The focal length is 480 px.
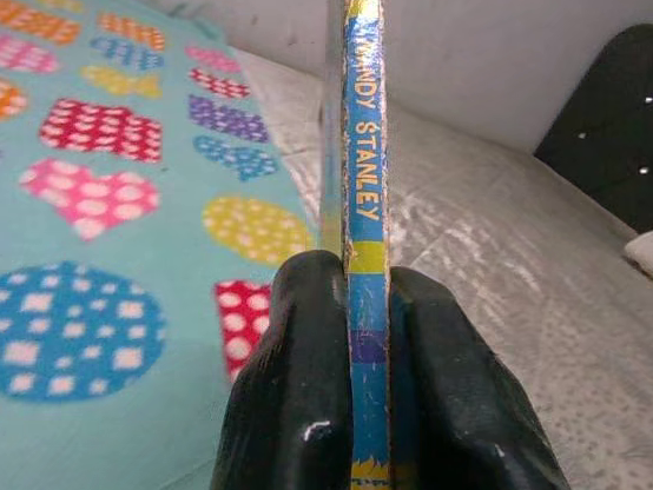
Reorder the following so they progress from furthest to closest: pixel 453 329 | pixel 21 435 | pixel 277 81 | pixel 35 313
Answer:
pixel 277 81 → pixel 35 313 → pixel 21 435 → pixel 453 329

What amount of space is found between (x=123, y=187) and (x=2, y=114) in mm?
163

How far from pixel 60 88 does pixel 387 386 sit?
69.4 centimetres

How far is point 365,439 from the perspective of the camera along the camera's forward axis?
0.227 ft

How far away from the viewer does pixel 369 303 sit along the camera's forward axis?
0.258ft

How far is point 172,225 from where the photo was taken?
0.479 m

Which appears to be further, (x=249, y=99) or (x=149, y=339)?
(x=249, y=99)

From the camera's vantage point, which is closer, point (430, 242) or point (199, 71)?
point (430, 242)

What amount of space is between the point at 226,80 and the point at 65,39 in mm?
291

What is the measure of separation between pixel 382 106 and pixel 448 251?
64.5cm

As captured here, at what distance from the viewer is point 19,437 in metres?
0.255

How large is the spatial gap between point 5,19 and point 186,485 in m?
0.777

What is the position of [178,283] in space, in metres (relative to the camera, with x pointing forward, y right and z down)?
(0.411, -0.126, 0.033)

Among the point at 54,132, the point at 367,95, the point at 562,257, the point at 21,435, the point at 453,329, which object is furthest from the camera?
the point at 562,257

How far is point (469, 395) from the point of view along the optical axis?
6.0 cm

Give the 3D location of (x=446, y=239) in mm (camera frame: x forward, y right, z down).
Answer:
(747, 187, -8)

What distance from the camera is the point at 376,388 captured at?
0.235ft

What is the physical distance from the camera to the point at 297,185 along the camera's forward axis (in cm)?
68.7

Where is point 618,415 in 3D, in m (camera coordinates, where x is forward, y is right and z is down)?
(0.521, 0.320, 0.187)

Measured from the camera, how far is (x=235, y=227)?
0.521 meters

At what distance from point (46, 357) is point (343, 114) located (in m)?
0.293

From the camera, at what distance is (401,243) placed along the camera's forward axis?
0.672 metres
